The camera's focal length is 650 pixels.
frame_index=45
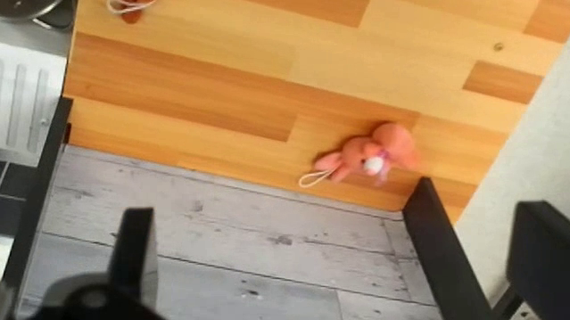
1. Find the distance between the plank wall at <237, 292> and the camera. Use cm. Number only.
48.2
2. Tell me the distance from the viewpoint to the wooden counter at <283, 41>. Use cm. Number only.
52.3
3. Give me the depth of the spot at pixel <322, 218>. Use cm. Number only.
58.8
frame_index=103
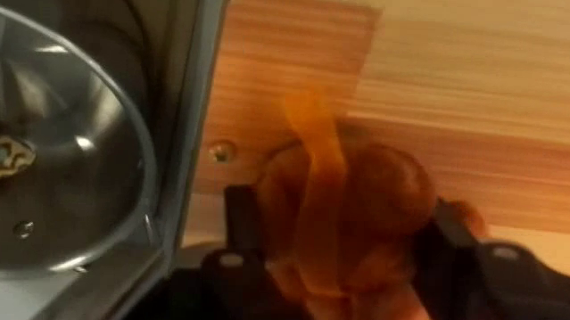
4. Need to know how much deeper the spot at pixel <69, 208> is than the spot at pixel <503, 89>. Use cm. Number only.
7.4
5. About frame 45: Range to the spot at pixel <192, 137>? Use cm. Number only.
56.5
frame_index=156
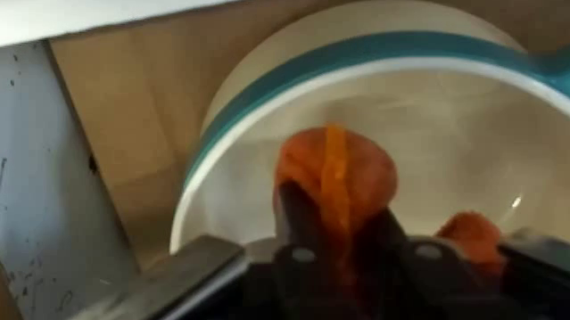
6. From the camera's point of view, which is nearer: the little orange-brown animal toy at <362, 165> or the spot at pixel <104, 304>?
spot at pixel <104, 304>
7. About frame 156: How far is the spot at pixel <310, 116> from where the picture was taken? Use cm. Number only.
20.5
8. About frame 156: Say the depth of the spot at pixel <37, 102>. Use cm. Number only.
20.1
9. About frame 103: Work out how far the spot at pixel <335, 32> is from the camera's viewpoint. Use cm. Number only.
14.4
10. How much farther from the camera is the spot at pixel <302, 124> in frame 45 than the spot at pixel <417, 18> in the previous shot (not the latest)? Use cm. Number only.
42.3
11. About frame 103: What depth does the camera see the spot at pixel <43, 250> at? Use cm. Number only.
22.6
